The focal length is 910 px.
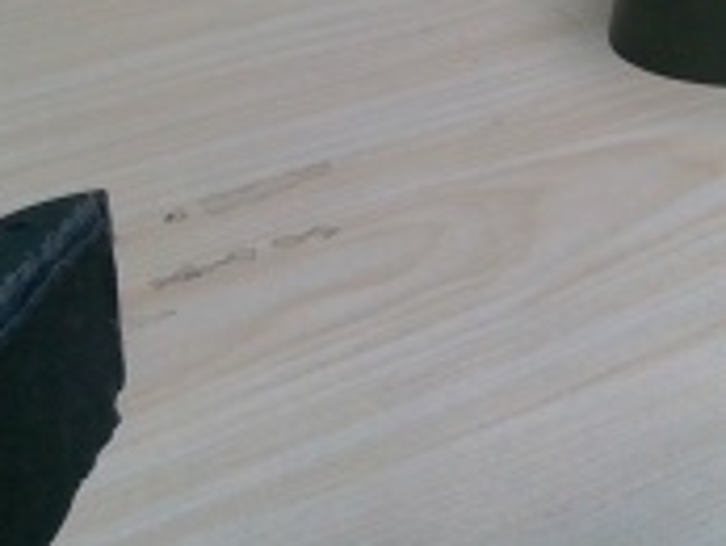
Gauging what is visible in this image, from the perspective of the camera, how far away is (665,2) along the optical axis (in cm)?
27.6

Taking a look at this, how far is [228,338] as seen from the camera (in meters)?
0.236

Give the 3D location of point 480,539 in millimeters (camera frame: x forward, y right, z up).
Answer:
(193, 24, -55)

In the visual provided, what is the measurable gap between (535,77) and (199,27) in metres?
0.127

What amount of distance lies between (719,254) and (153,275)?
0.152 metres

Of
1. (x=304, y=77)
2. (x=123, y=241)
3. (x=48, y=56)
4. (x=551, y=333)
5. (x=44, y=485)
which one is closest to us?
(x=44, y=485)

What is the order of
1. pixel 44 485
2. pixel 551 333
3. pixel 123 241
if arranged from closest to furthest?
pixel 44 485, pixel 551 333, pixel 123 241

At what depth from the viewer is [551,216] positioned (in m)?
0.253

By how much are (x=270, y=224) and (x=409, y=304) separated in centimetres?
5.0

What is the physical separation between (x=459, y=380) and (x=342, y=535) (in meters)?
0.046

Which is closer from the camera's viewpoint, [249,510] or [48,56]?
[249,510]

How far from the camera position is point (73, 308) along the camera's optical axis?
0.297 feet

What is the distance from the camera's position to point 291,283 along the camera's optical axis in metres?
0.246

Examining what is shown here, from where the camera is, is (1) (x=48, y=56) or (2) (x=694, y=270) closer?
(2) (x=694, y=270)

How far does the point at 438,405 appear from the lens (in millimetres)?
216

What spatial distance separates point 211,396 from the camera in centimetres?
22.4

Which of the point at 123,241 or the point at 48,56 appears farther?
the point at 48,56

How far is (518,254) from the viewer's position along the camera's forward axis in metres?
0.245

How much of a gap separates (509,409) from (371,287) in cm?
5.1

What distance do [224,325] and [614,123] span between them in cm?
13.4

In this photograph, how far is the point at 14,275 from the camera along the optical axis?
0.268 ft

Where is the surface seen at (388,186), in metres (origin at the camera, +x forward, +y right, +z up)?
(0.267, 0.008, 0.026)

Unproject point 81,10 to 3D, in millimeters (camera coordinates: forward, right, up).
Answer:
(350, -109, 102)
